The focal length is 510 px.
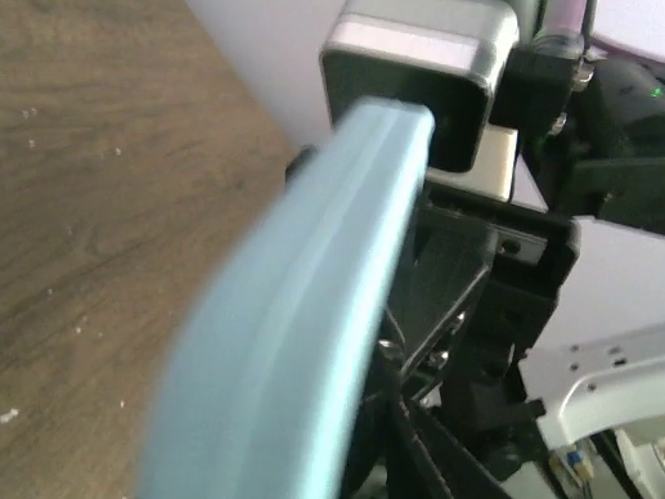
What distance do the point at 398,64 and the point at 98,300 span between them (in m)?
0.260

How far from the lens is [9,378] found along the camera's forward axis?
242 mm

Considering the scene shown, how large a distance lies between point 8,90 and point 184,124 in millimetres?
169

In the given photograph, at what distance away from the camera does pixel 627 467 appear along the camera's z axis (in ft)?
3.984

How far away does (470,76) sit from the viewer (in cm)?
11.0

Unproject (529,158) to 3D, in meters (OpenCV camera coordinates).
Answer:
(0.100, -0.046, 0.258)

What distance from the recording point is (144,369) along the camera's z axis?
0.308 metres

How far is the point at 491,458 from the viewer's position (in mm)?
369

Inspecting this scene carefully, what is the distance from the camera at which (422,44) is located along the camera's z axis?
11.3 centimetres

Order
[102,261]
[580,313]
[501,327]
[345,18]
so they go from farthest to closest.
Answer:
1. [580,313]
2. [102,261]
3. [501,327]
4. [345,18]

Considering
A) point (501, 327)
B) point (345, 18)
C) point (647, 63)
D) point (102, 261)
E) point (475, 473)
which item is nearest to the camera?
point (475, 473)

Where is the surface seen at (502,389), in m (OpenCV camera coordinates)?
(0.130, 0.107, 0.388)

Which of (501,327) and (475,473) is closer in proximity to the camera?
(475,473)

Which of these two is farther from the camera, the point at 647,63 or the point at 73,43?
the point at 73,43

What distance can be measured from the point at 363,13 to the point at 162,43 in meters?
0.475

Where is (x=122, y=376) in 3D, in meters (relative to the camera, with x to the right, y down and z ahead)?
(-0.124, 0.075, 0.293)

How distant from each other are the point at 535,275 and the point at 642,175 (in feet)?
0.249

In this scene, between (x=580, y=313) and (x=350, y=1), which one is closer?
(x=350, y=1)

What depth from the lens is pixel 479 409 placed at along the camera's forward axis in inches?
15.03

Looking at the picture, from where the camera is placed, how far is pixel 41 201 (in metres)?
0.308

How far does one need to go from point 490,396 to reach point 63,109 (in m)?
0.384

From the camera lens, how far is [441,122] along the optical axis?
0.408 feet

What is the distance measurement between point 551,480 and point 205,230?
0.701 metres
